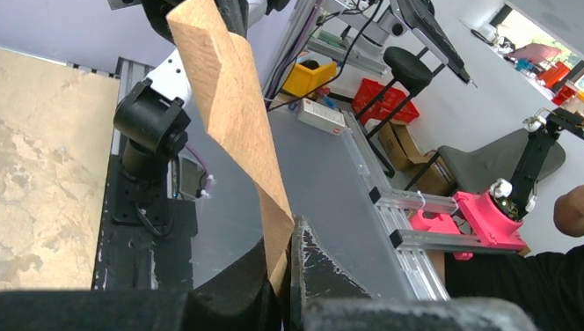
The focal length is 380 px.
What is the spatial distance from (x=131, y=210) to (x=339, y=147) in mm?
514

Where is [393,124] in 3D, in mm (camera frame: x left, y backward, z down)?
(-785, -2869, -315)

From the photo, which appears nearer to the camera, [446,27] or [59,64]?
[59,64]

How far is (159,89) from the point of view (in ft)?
1.579

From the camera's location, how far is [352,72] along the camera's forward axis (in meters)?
2.924

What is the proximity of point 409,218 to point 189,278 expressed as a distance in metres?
0.517

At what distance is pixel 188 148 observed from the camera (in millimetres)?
653

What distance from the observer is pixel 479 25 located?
281.9cm

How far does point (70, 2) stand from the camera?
2.169ft

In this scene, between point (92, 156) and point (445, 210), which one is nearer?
point (92, 156)

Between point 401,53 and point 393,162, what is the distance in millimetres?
856

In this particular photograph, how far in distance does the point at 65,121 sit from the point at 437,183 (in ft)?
7.191

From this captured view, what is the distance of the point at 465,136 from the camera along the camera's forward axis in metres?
2.622

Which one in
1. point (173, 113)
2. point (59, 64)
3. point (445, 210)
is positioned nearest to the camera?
point (173, 113)

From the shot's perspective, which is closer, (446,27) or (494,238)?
(494,238)

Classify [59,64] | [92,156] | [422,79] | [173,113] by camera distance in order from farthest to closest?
[422,79] → [59,64] → [92,156] → [173,113]

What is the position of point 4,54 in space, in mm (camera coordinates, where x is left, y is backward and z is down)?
(468, -636, -182)

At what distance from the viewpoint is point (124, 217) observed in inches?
20.06

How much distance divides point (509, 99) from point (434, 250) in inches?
79.46

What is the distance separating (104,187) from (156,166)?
77 millimetres

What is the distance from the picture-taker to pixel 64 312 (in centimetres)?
3.5

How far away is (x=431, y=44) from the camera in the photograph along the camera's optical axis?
0.572 m

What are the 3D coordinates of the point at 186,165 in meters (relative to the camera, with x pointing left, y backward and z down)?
(0.170, -0.625, 0.000)
